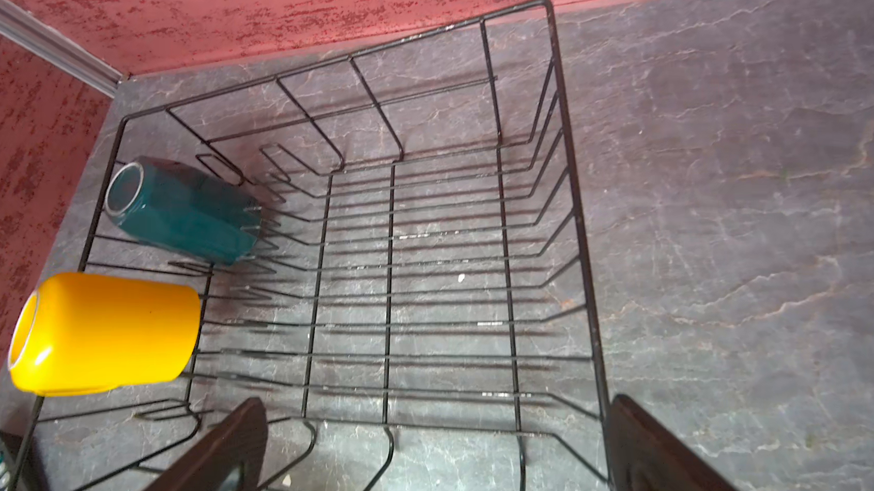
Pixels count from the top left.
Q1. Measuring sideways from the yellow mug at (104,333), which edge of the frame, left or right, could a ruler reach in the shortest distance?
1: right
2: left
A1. 2

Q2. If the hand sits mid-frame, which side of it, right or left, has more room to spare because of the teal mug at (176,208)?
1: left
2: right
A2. 2

